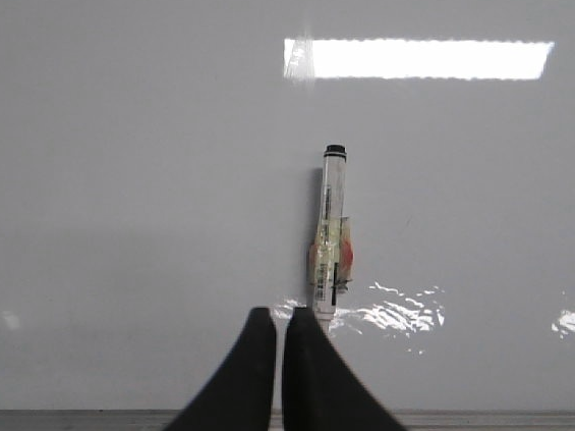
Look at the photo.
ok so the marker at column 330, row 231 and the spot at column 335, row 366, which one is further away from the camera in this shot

the marker at column 330, row 231

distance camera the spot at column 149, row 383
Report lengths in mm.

That's 332mm.

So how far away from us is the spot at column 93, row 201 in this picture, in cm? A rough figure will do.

That's 34cm.

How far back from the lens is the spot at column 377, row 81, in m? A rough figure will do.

Approximately 0.37m.

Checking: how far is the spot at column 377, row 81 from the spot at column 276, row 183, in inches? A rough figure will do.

Looks like 4in.

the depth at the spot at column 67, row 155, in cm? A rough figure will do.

It's roughly 35cm from the lens.

